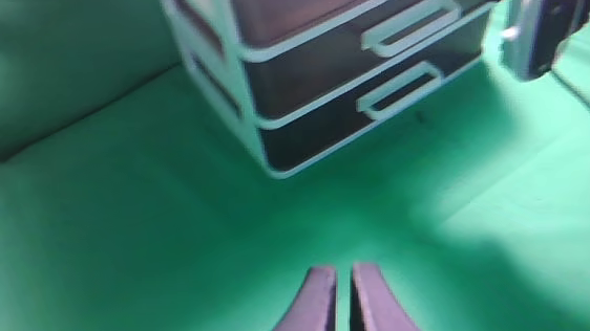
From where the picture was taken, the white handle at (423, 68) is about 586 millimetres away.
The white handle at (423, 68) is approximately 35 millimetres in width.
